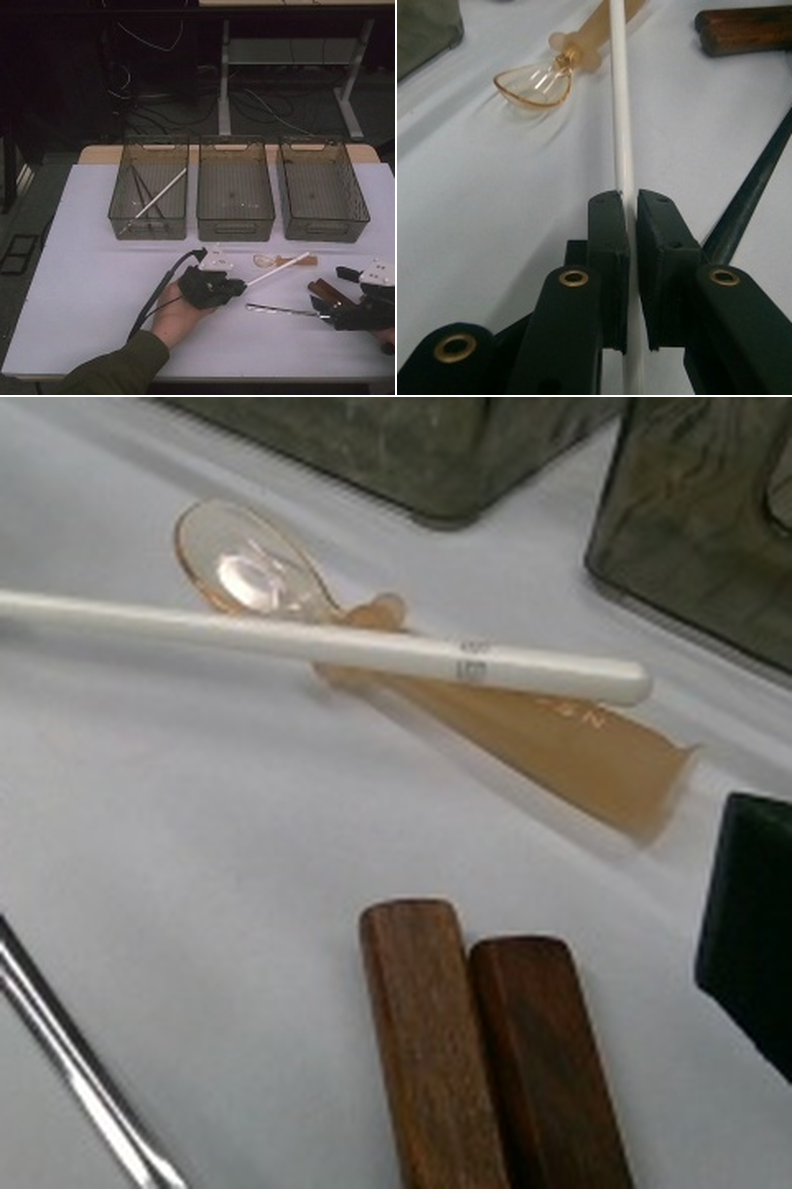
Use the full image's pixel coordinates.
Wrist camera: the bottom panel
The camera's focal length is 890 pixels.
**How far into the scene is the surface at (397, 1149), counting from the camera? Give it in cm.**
About 12.8 centimeters

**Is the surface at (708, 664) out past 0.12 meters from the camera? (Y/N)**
Y

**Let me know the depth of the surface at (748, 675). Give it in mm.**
About 204 millimeters

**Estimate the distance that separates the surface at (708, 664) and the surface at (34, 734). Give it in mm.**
About 148 millimeters

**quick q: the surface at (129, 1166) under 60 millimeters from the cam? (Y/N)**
N

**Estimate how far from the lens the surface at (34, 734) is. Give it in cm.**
About 18.4 centimeters

